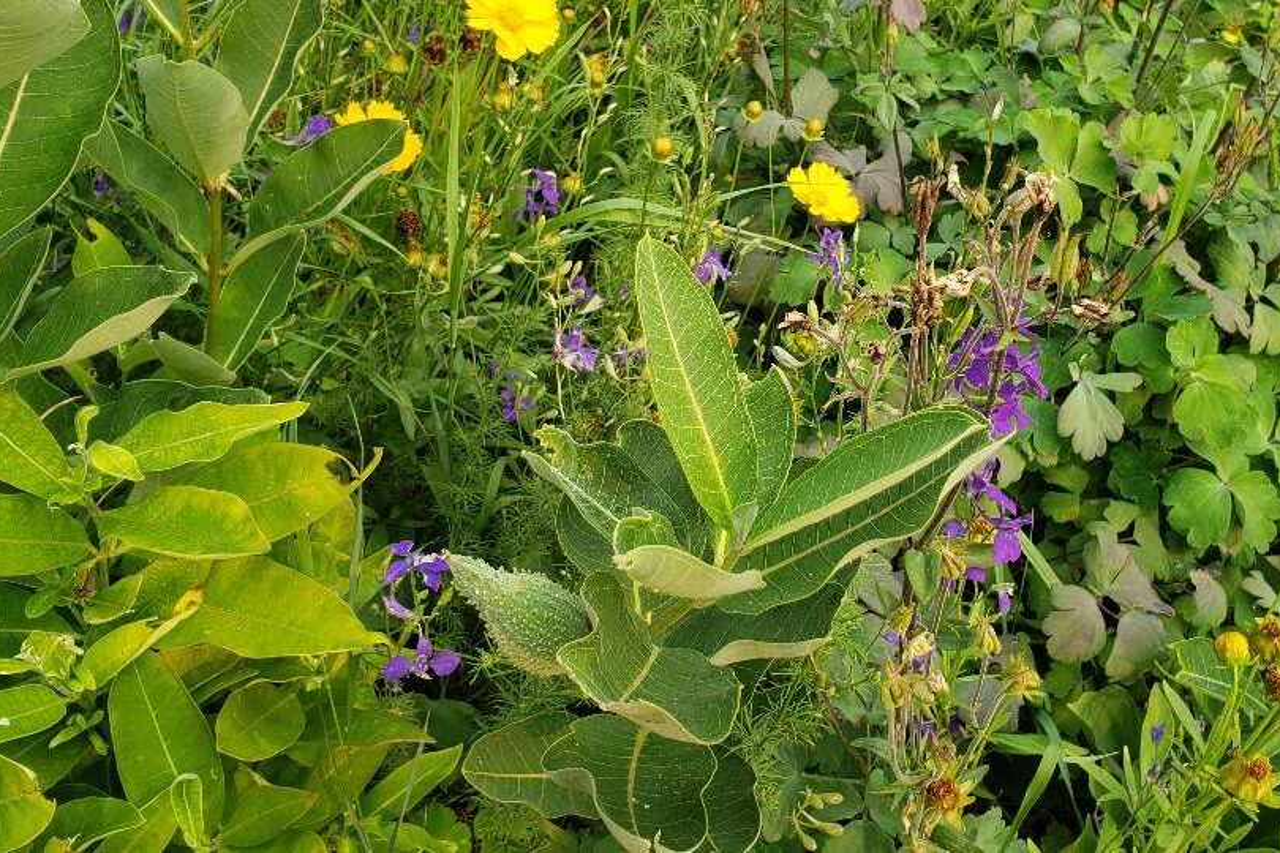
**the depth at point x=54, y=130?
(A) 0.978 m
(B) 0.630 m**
(A) 0.978 m

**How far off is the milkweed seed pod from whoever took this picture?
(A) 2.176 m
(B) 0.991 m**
(B) 0.991 m

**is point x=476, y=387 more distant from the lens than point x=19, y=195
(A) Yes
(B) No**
(A) Yes

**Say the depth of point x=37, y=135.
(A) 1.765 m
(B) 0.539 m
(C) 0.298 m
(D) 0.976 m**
(D) 0.976 m

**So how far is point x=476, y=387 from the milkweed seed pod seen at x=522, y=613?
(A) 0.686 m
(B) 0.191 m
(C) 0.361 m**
(C) 0.361 m

